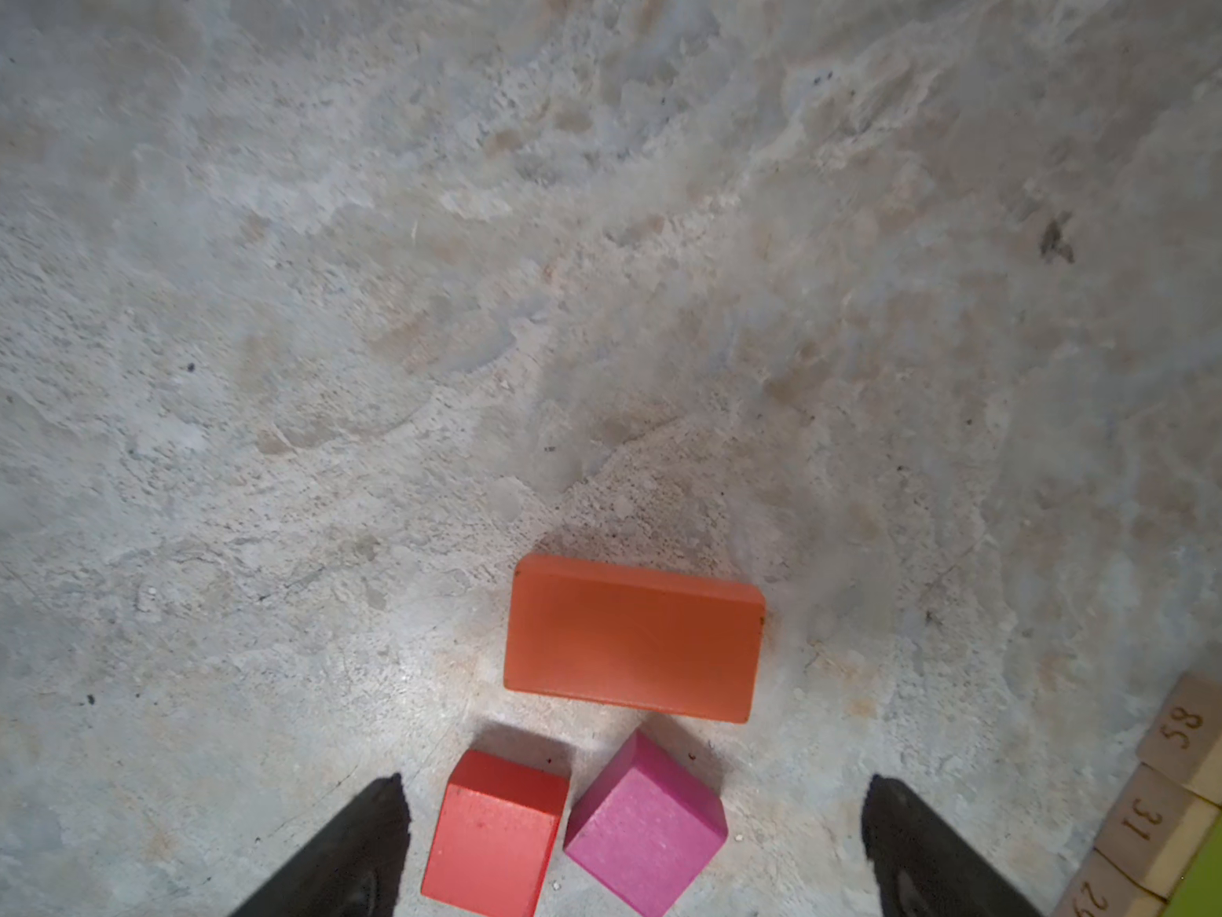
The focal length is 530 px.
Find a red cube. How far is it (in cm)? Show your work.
Location: (504, 800)
Edges: (438, 821), (551, 853)
Apparent span = √((551 - 438)² + (853 - 821)²) = 117 px
Actual span ≈ 2.9 cm
Distance from the camera = focal length × actual span / apparent span = 530 × 2.9 / 117 = 13.1 cm
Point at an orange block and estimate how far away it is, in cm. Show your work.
Location: (630, 636)
Edges: (509, 619), (758, 656)
Apparent span = √((758 - 509)² + (656 - 619)²) = 252 px
Actual span ≈ 6.0 cm
Distance from the camera = focal length × actual span / apparent span = 530 × 6.0 / 252 = 12.6 cm
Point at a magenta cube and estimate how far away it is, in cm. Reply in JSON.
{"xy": [645, 833], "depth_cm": 13.1}
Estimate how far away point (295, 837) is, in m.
0.150
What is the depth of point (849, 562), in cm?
13.7
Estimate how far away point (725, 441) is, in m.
0.135
